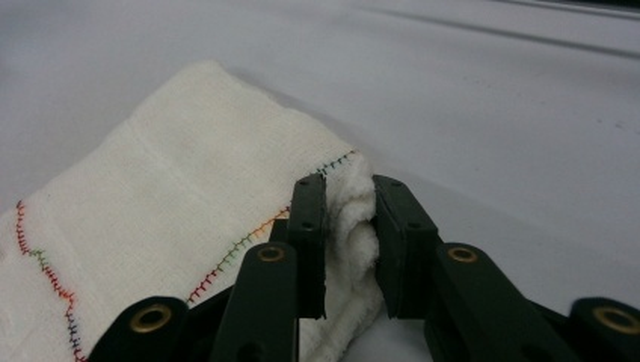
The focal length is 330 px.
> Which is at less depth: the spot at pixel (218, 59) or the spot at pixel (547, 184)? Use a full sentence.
Between the spot at pixel (218, 59) and the spot at pixel (547, 184), the one that comes first in depth is the spot at pixel (547, 184).
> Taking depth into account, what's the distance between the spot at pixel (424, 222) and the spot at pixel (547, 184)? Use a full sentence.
The actual distance between the spot at pixel (424, 222) and the spot at pixel (547, 184) is close to 6.3 centimetres.
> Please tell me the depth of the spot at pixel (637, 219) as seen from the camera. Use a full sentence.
The camera sees the spot at pixel (637, 219) at a depth of 9.4 centimetres.
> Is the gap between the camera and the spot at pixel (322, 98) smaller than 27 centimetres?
Yes
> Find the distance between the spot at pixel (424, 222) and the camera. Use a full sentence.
Seen from the camera, the spot at pixel (424, 222) lies at a depth of 7.0 centimetres.
